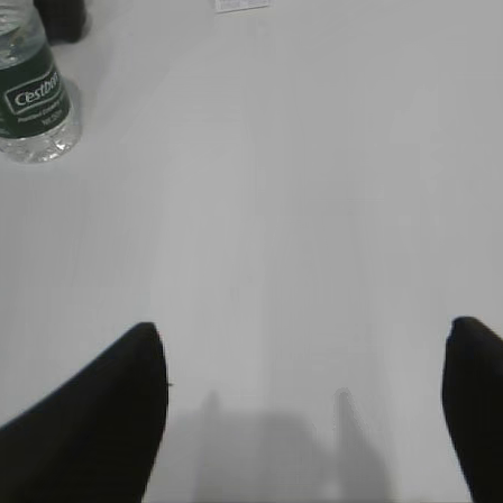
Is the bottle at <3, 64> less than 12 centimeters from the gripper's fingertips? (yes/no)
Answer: no
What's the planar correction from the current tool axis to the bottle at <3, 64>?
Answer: 16.9 centimeters left / 3.8 centimeters up
